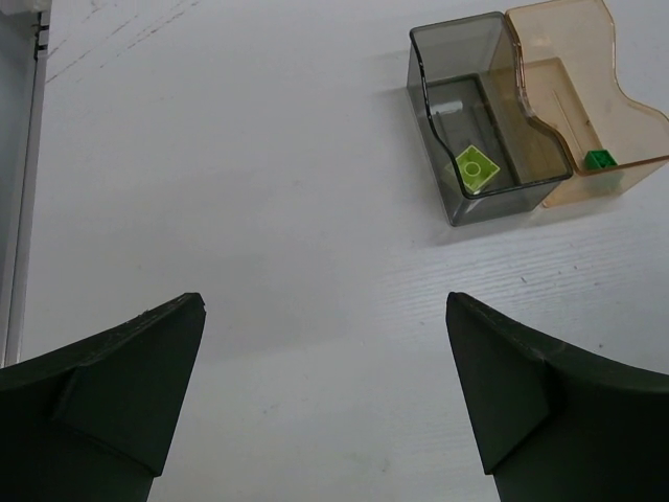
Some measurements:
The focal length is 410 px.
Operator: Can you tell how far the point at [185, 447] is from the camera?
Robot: 0.304 m, roughly.
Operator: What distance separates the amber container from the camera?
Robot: About 0.374 m from the camera.
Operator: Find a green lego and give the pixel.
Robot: [598, 159]
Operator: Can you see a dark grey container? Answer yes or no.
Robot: yes
